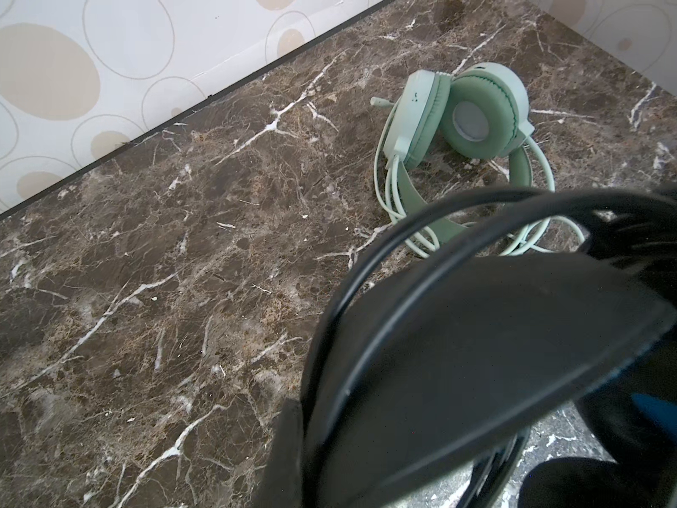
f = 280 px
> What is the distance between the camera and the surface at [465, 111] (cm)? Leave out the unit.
35.8
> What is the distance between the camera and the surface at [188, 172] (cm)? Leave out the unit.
38.1
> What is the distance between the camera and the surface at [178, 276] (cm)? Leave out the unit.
33.1
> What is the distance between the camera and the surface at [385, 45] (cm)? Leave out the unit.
47.9
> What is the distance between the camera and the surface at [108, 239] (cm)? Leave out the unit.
34.2
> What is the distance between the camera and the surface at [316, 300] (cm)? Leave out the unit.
33.2
